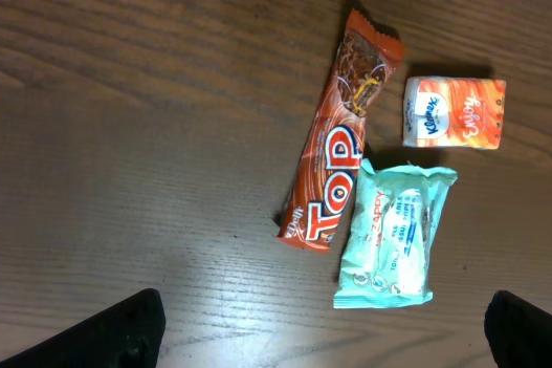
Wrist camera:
In gripper coordinates, the offset from the fingertips to the orange Kleenex pack @ (x=454, y=106) is 9.6 cm to the right, 1.8 cm up and 17.7 cm forward.
Seen from the wrist camera, the mint-green tissue pack @ (x=400, y=193) is offset from the fingertips by 5.9 cm to the right.
